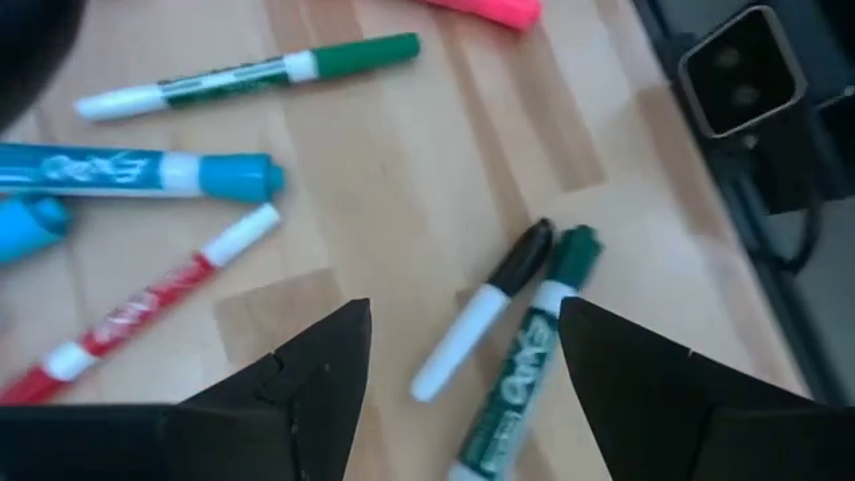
Q: If a divider were set up midway between the green marker @ <337, 60> and the light blue marker @ <48, 169>, which compartment would the light blue marker @ <48, 169> end up in, from the camera's view: left or right?
A: left
Q: Suppose the light blue marker @ <48, 169> and the green marker @ <337, 60> trade spots. Would the light blue marker @ <48, 169> then be the one farther right in the image?
A: yes
